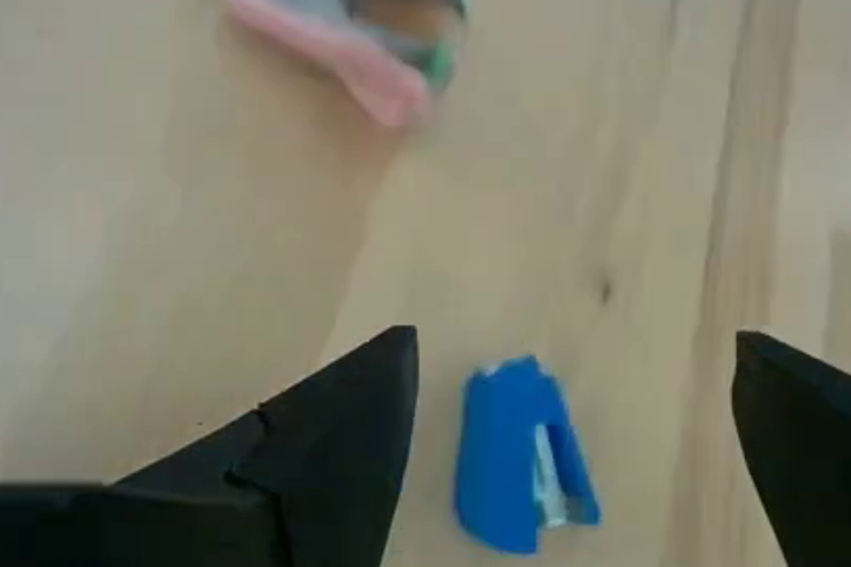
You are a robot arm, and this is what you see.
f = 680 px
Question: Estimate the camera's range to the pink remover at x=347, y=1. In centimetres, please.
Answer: 16.5

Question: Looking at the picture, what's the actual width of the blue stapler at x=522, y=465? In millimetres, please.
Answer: 29

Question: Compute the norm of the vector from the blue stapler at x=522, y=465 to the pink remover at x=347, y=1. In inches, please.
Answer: 4.6

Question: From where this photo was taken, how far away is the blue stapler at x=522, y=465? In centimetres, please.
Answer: 14.7

